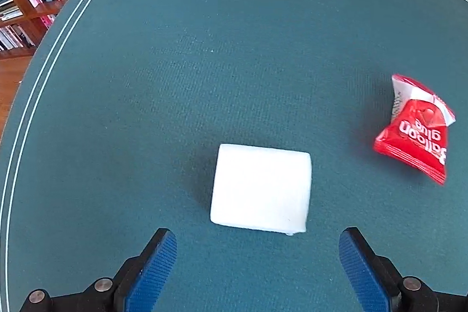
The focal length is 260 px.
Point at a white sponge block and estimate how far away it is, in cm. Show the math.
Pixel: (261, 188)
Endpoints: (213, 183), (310, 195)
Apparent size = √((310 - 213)² + (195 - 183)²) = 98 px
Physical size ≈ 5.2 cm
Distance from the camera = focal length × physical size / apparent size = 260 × 5.2 / 98 = 13.8 cm
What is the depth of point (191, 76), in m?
0.179
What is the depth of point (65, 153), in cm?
16.0
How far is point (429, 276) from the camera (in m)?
0.152
